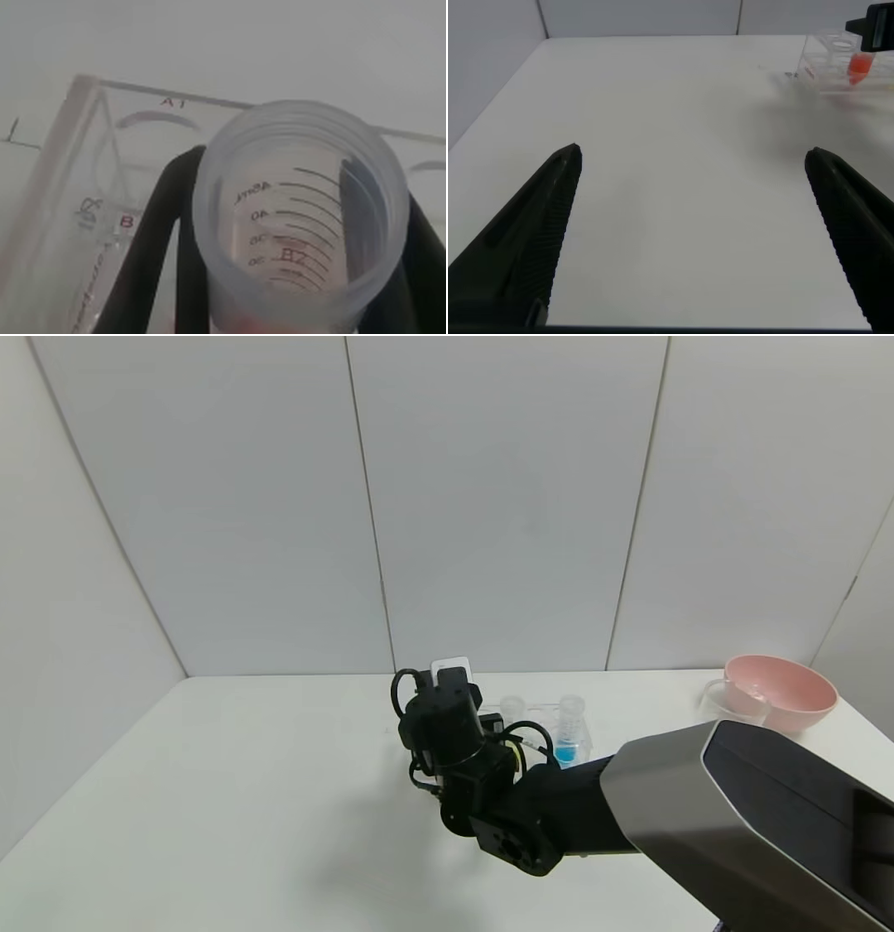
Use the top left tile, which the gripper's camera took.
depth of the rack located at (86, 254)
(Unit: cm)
19.9

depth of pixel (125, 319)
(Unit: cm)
7.9

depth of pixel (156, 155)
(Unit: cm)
22.4

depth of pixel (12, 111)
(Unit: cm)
23.6

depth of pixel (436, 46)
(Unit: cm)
26.6

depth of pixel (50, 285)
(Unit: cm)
19.2

